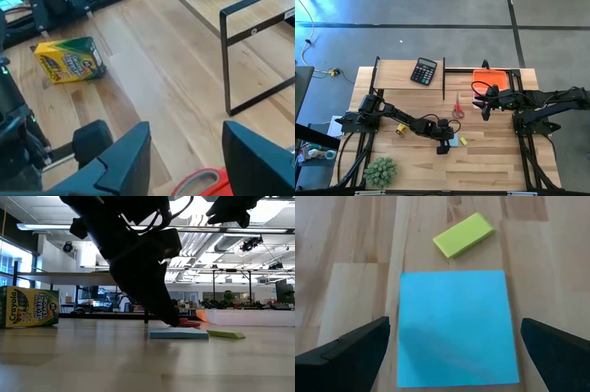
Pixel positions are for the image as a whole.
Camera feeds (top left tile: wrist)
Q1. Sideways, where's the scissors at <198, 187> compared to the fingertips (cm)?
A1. That's 3 centimetres right.

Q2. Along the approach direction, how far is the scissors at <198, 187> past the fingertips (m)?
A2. Roughly 0.19 metres.

